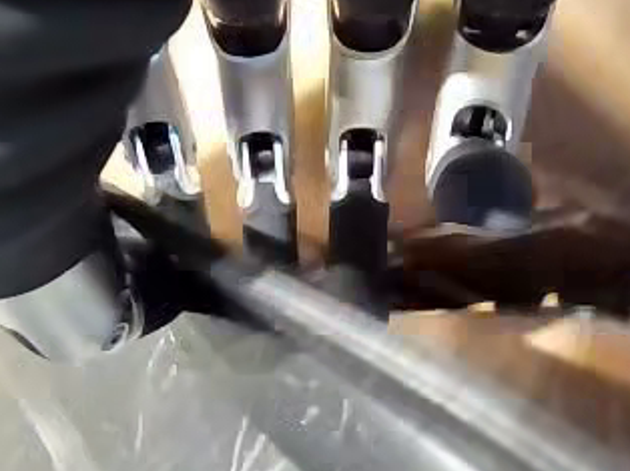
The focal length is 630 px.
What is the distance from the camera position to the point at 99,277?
99 millimetres

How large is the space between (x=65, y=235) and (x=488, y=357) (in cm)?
9.6

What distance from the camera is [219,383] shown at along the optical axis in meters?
0.141

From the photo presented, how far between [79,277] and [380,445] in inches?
2.60

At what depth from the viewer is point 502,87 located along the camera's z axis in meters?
0.112

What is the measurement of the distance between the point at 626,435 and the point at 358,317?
2.09 inches

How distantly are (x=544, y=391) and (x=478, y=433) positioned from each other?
3.3 cm

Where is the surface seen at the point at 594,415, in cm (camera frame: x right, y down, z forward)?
(5.8, 3.8, 13.1)

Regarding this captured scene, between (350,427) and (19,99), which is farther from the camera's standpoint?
(350,427)

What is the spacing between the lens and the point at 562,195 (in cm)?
13.9

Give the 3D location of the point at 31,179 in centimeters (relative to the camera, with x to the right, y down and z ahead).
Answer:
(-3.0, -0.6, 6.8)

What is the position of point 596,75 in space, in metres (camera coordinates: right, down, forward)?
(0.063, -0.036, 0.146)

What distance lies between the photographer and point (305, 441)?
0.128 meters

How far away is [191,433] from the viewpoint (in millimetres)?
142

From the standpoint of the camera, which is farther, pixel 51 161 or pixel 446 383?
pixel 446 383

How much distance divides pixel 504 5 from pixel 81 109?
0.063 metres

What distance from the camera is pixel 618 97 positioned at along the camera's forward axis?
139 mm

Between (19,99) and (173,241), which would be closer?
(19,99)

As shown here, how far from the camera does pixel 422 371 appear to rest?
126 millimetres

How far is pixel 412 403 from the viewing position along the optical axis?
0.124m

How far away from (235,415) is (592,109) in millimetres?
101
